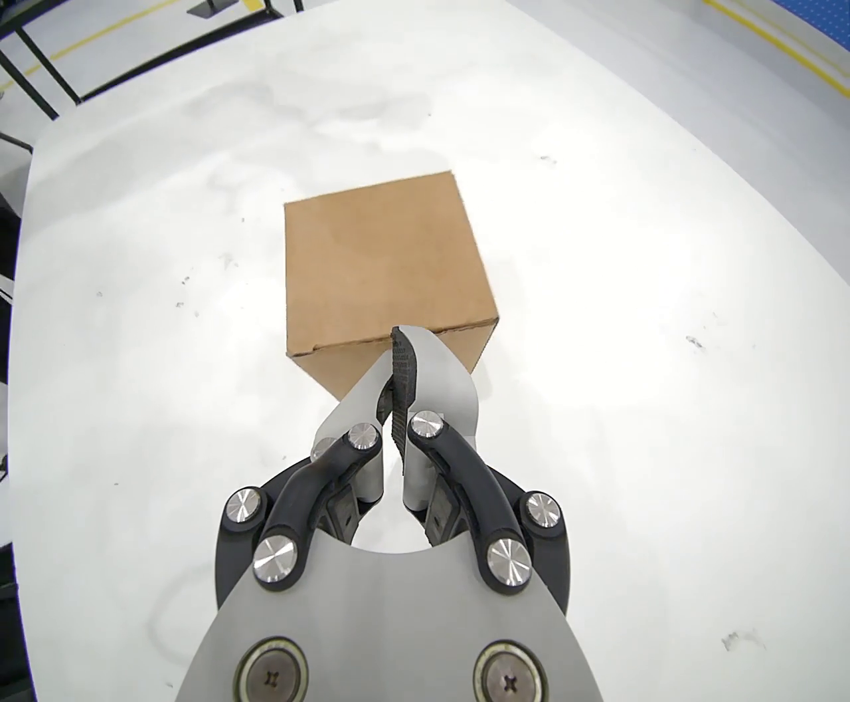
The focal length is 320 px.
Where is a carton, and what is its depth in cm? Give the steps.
Location: (385, 267)
Opposite edges: (286, 306), (483, 266)
Apparent span = √((483 − 286)² + (306 − 266)²) = 201 px
True span ≈ 8.1 cm
Distance = focal length × true span / apparent span = 320 × 8.1 / 201 = 12.9 cm
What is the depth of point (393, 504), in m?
0.17
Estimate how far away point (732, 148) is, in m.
1.13
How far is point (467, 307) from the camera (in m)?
0.12
